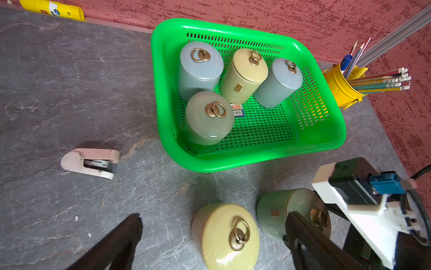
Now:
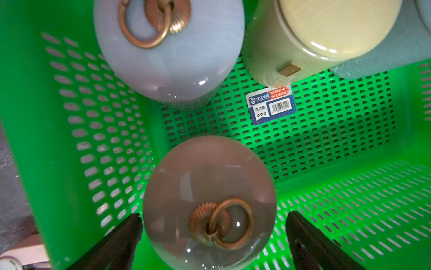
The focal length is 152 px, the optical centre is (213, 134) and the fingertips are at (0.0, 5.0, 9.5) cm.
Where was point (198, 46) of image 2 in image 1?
[210, 66]
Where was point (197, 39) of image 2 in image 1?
[210, 64]
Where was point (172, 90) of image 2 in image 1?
[201, 76]
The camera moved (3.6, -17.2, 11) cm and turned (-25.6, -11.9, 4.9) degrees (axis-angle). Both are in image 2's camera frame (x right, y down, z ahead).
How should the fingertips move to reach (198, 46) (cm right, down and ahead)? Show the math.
Same point in image 1: (210, 66)
Lens distortion: small, but non-square pixels can throw off triangulation
Depth ≈ 7.6 cm
Right of the camera ≈ -0.7 cm
Down from the camera ≈ -4.1 cm
Offset = (right, down, depth) - fingertips = (-0.7, -4.1, 7.6) - (0.0, 5.0, 9.5) = (-0.7, -9.1, -1.9) cm
Between the fingers? no
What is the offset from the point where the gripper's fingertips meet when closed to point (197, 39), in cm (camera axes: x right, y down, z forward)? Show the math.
Same point in image 1: (210, 64)
Lens distortion: small, but non-square pixels can throw off triangulation
Depth ≈ 7.5 cm
Right of the camera ≈ -0.8 cm
Down from the camera ≈ -4.4 cm
Offset = (right, down, depth) - fingertips = (-0.8, -4.4, 7.5) - (0.0, 5.0, 9.5) = (-0.8, -9.4, -2.0) cm
Between the fingers? no
